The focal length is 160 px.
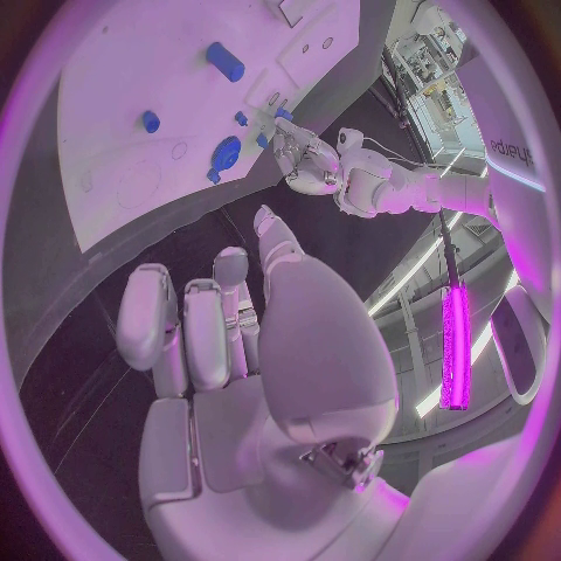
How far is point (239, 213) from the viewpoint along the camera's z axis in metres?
0.800

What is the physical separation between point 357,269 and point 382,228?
1.123ft

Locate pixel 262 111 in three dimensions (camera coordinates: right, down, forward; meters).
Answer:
(-0.023, -0.237, 0.215)

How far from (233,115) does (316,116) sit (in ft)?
1.134

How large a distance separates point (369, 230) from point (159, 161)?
1255 mm

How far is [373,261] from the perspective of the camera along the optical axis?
44.18 inches

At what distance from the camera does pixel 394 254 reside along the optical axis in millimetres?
1123

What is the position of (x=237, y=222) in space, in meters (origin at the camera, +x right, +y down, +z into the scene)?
(-0.199, -0.246, 0.801)

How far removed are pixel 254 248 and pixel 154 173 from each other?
704mm

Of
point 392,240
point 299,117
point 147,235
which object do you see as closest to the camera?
point 147,235

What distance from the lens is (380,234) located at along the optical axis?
105.7 centimetres

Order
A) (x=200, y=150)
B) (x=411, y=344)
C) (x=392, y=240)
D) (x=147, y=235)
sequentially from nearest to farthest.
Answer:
(x=200, y=150) → (x=147, y=235) → (x=392, y=240) → (x=411, y=344)

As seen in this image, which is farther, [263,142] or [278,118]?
[263,142]

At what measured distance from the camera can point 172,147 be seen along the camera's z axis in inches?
5.66

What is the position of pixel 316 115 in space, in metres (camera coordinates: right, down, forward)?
(0.124, -0.405, 0.371)

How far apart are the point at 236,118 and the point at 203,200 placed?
0.188 m

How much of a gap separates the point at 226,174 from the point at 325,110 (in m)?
0.369

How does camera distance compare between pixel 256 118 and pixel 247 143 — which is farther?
pixel 247 143

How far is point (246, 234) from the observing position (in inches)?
32.39

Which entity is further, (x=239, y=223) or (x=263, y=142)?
(x=239, y=223)

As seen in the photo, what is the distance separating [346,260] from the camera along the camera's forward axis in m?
1.096

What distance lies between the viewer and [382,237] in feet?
3.506

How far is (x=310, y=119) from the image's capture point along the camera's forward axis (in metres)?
0.377
